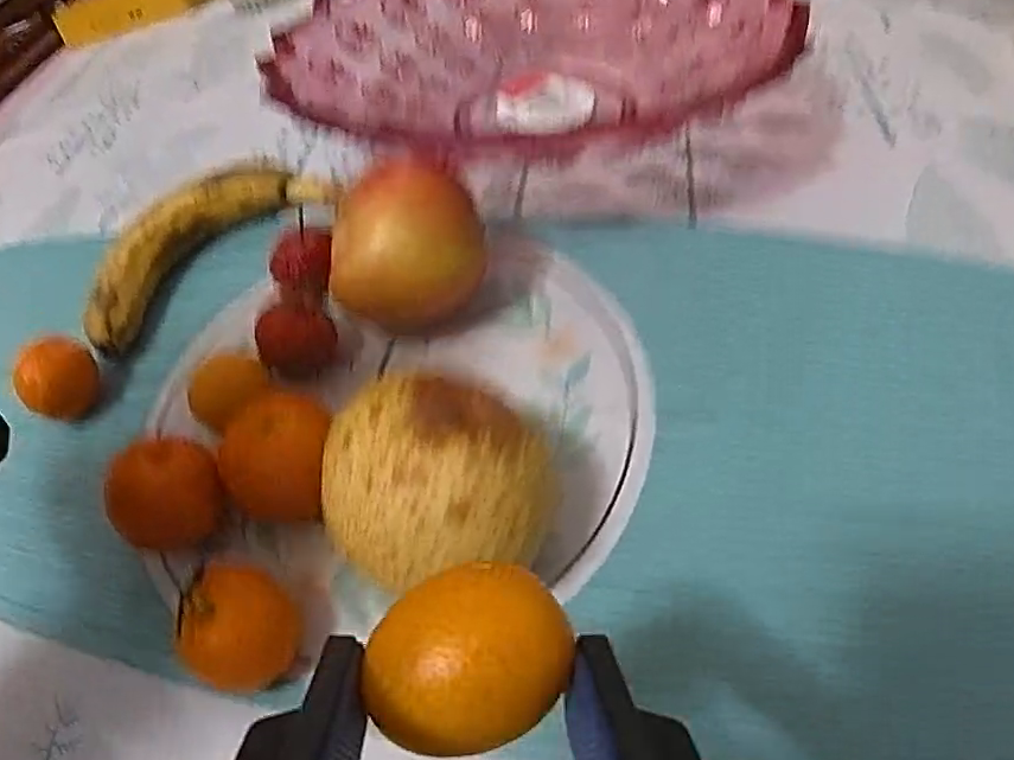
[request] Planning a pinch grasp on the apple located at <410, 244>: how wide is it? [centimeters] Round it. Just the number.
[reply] 6
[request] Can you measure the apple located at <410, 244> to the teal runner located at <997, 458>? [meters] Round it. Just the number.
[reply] 0.23
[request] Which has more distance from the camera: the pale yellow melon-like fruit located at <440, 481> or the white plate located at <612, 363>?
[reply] white plate
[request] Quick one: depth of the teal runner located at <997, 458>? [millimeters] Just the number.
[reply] 213
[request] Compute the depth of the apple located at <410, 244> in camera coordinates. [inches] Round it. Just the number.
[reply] 10
